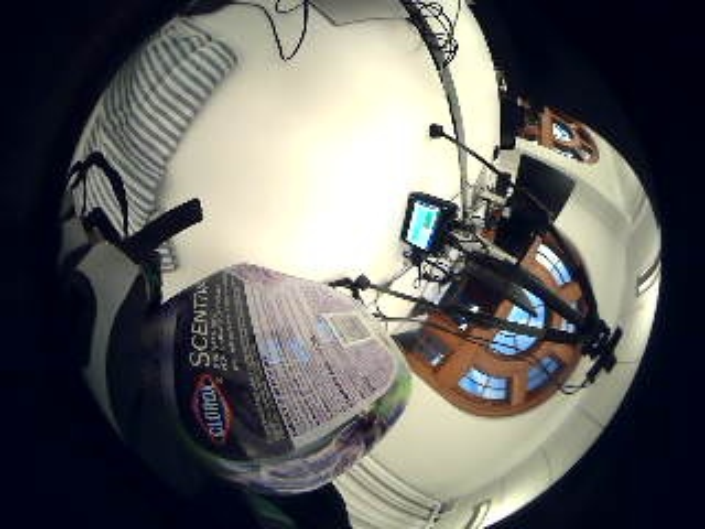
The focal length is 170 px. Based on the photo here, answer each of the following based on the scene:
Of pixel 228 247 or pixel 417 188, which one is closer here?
pixel 228 247

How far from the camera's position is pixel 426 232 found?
1.215 ft

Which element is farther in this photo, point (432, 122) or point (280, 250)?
point (432, 122)

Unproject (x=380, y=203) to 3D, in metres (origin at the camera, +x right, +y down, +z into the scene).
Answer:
(0.045, -0.102, 0.323)

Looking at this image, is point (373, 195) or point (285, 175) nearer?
point (285, 175)

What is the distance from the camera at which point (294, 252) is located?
9.88 inches

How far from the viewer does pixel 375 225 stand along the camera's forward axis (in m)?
0.346

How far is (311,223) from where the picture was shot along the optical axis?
0.248 m

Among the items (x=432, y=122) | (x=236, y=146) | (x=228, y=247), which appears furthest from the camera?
(x=432, y=122)

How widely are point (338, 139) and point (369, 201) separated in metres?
0.125

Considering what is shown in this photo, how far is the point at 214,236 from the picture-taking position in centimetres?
16.4

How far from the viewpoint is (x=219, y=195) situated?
0.484 feet

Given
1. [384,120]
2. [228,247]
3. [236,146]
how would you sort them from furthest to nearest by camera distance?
1. [384,120]
2. [228,247]
3. [236,146]

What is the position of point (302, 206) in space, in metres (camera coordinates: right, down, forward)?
(-0.078, -0.069, 0.225)

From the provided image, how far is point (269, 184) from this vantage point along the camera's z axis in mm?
182

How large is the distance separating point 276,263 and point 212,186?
14.0 cm

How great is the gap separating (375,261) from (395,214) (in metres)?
0.122

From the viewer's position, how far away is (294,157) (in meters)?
0.184

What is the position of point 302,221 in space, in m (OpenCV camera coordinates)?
(-0.081, -0.049, 0.237)

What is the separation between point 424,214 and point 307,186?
0.265 m

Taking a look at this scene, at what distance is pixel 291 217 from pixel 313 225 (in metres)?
0.040

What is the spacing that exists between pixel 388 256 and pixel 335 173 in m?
0.270

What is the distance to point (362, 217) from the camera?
0.309 meters
